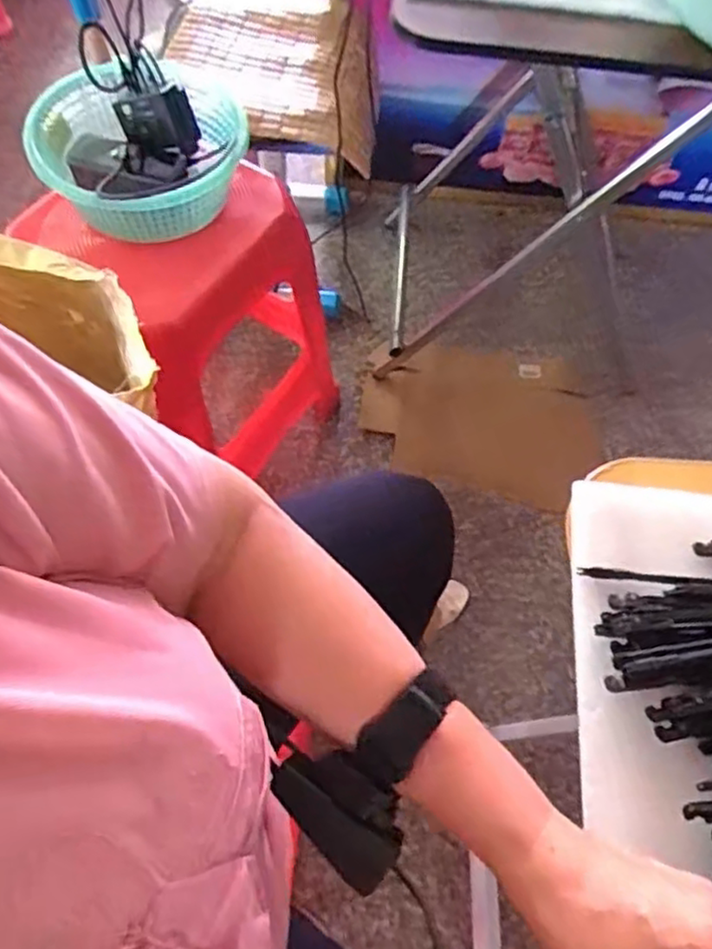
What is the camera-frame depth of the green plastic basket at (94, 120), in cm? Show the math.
Opposite edges: (22, 145), (248, 145)
Physical size parallel to the image plane ≈ 26.8 cm
Size in pixels = 248 - 22 = 226 px
Focal length ≈ 680 px
Depth = focal length · physical size / size in pixels = 680 · 26.8 / 226 = 80.6 cm
